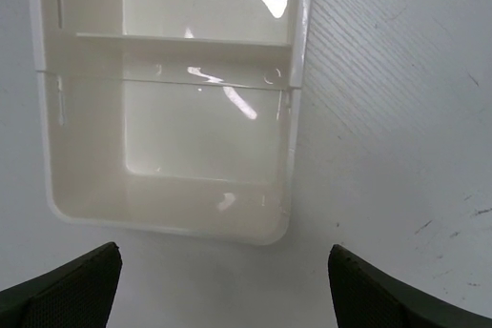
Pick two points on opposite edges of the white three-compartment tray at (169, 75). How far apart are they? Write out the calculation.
Real size ≈ 14.2 cm
Opposite edges: (42, 110), (297, 110)
Apparent size = 297 − 42 = 255 px
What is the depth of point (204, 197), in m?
0.27
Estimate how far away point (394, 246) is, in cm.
29.8
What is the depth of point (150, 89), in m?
0.29
